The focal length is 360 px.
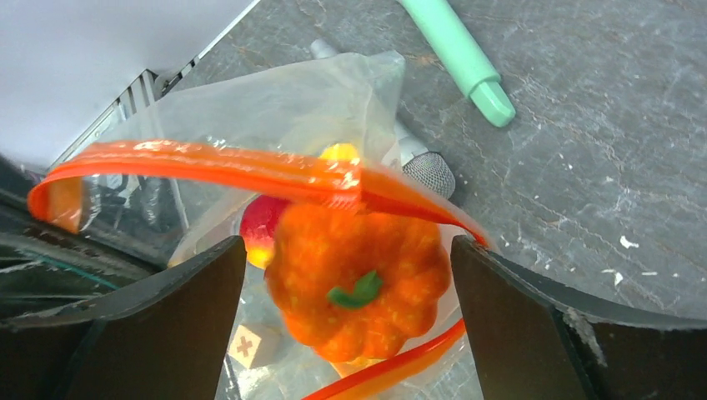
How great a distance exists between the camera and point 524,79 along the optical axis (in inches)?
11.93

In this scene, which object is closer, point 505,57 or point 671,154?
point 671,154

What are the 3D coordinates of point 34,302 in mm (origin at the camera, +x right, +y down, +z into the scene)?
(-114, 36, 128)

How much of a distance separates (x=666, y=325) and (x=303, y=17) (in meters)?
0.48

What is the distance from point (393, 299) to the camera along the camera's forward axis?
0.14 metres

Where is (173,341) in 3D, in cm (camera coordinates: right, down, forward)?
(-4.4, 3.5, 8.9)

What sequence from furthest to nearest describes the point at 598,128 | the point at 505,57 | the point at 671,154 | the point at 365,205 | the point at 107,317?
the point at 505,57
the point at 598,128
the point at 671,154
the point at 365,205
the point at 107,317

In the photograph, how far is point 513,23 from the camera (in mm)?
320

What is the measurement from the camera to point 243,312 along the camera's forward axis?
0.37 metres

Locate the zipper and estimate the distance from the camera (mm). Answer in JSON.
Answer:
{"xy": [208, 167], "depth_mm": 102}

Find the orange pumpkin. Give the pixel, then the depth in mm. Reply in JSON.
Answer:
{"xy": [359, 287], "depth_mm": 134}

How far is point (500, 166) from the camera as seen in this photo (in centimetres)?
29.4

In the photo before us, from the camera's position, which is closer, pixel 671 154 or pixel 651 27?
pixel 671 154

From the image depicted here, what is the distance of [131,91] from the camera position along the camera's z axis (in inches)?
23.44

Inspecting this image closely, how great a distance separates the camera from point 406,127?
1.125 ft

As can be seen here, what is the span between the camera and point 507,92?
307 millimetres

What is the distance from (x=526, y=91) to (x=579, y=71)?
0.04m

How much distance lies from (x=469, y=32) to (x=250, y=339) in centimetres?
34.9
